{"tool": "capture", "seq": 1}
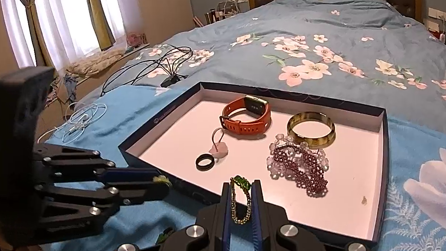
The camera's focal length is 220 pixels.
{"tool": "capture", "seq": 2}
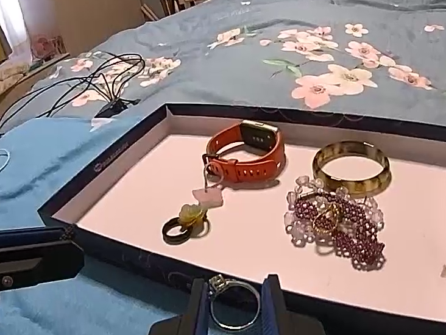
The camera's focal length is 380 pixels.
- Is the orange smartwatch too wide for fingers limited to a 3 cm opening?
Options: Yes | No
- Yes
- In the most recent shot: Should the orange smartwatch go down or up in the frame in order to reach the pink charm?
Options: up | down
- down
